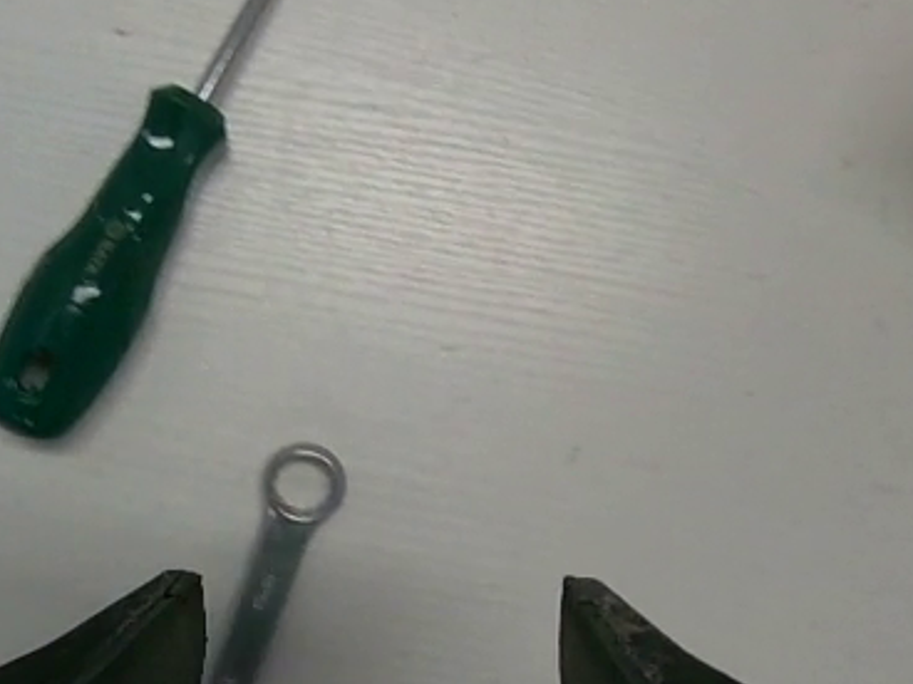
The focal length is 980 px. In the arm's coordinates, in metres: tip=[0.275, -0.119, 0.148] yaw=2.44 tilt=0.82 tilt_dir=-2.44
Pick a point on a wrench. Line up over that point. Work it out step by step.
Wrench: at (291, 524)
Going straight down, the gripper lands at: (316, 507)
Offset right in the image ≈ -0.008 m
Offset up in the image ≈ -0.005 m
Image right, in the arm's axes = (cos(yaw), sin(yaw)) = (cos(2.44), sin(2.44)) = (-0.764, 0.645)
Image up, in the arm's axes = (-sin(yaw), cos(yaw)) = (-0.645, -0.764)
Move = offset right · image right + offset up · image up = -0.008 · (-0.764, 0.645) + (-0.005) · (-0.645, -0.764) = (0.009, -0.001) m
Target = tip + move = (0.275, -0.119) + (0.009, -0.001) = (0.284, -0.120) m
Distance to move = √(0.009² + (-0.001)²) = 0.009 m
Lined up already (within 0.02 m)? 0.009 < 0.02, so yes
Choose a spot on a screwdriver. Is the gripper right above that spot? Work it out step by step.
Screwdriver: at (75, 315)
Going straight down, the gripper lands at: (316, 507)
Offset right in the image ≈ -0.061 m
Offset up in the image ≈ 0.052 m
Image right, in the arm's axes = (cos(yaw), sin(yaw)) = (cos(2.44), sin(2.44)) = (-0.764, 0.645)
Image up, in the arm's axes = (-sin(yaw), cos(yaw)) = (-0.645, -0.764)
Move = offset right · image right + offset up · image up = -0.061 · (-0.764, 0.645) + 0.052 · (-0.645, -0.764) = (0.013, -0.079) m
Target = tip + move = (0.275, -0.119) + (0.013, -0.079) = (0.288, -0.198) m
Distance to move = √(0.013² + (-0.079)²) = 0.080 m
Lined up (within 0.02 m)? 0.080 ≥ 0.02, so no
